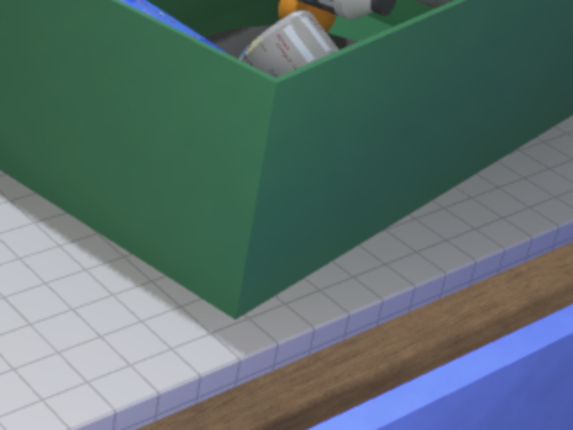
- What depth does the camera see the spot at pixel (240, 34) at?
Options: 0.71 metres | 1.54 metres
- 1.54 metres
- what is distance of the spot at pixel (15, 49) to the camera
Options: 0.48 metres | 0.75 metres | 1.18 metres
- 1.18 metres
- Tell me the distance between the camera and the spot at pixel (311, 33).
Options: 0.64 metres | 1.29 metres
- 1.29 metres
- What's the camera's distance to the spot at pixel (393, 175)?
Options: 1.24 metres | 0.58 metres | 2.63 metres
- 1.24 metres
